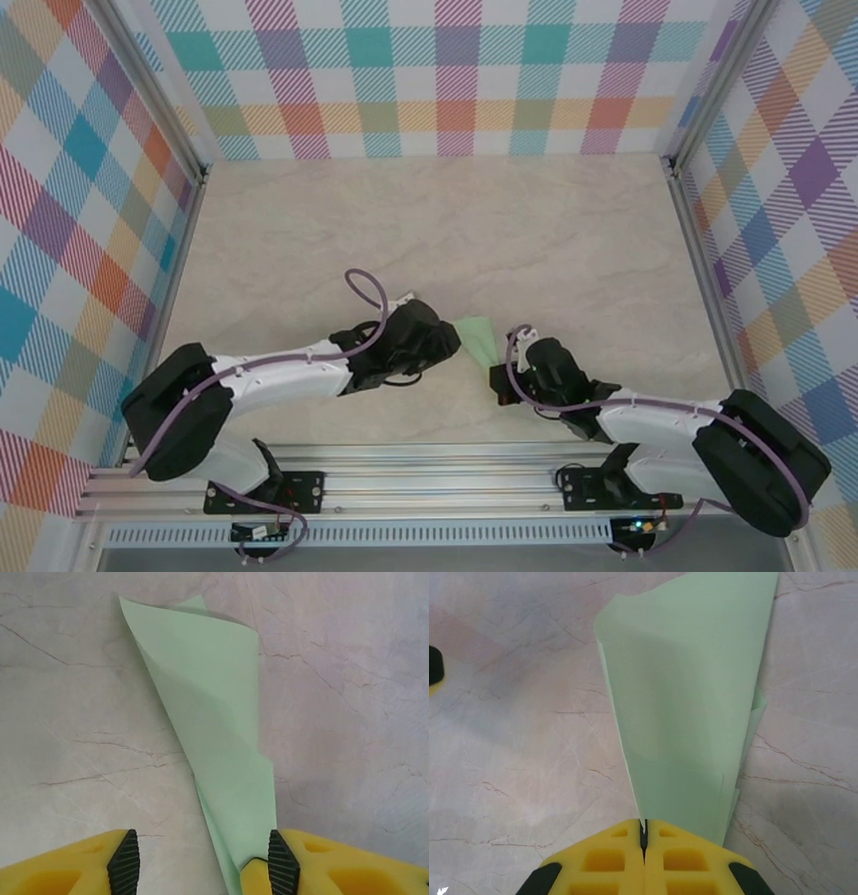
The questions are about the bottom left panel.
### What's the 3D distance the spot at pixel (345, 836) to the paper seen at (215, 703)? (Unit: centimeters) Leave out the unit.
18.6

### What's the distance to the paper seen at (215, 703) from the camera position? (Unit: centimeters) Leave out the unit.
19.3

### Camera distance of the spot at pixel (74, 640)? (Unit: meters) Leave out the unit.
0.144

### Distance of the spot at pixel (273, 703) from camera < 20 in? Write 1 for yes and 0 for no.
1

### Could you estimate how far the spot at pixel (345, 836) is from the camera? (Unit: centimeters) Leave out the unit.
30.4

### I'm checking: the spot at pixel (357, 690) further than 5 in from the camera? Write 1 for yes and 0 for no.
1

